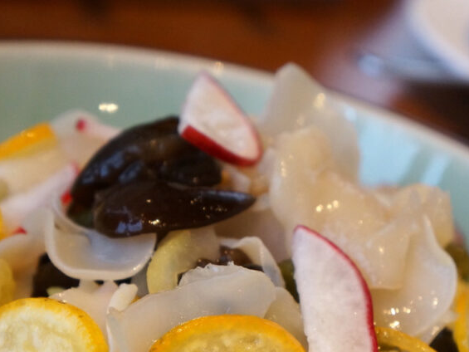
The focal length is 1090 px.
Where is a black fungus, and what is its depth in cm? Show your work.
Pixel: (162, 207)
Edges: (94, 212), (253, 200)
Size in pixels = √((253 - 94)² + (212 - 200)²) = 159 px
Real size ≈ 2.7 cm
Distance from the camera = focal length × real size / size in pixels = 1090 × 2.7 / 159 = 18.5 cm
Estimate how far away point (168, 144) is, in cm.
19.7
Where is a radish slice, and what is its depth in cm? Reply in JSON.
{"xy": [334, 317], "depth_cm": 17.2}
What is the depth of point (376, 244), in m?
0.190
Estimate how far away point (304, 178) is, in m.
0.197
